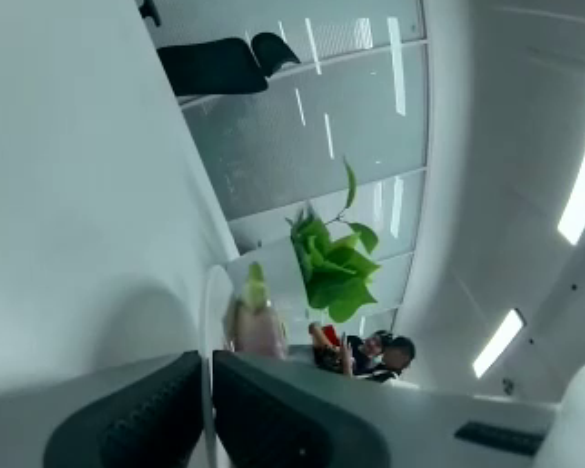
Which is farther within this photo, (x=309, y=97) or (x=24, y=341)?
(x=309, y=97)

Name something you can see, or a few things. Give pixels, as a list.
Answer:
- white plate [213, 383]
- eggplant [255, 323]

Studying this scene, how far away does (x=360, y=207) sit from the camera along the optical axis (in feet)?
8.517

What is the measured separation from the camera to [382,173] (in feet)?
7.894

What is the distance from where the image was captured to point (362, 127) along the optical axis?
2.090 m

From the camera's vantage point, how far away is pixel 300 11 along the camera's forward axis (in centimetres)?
146.3

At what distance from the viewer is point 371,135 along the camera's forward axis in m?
2.149

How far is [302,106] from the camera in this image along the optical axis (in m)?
1.878

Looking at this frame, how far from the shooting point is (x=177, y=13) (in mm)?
1260

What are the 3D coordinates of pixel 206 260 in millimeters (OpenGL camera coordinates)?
(-89, -29, -277)

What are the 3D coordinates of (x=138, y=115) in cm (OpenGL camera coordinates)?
(-12.1, 10.0, -18.8)

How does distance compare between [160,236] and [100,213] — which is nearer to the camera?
[100,213]

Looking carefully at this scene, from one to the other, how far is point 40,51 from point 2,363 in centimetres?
13.8

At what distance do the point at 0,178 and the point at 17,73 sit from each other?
5.3cm

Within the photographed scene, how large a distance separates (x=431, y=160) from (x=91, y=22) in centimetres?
272.2

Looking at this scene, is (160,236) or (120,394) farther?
(160,236)

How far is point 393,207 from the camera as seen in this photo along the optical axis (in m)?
2.694

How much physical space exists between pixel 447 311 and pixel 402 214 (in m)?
2.270
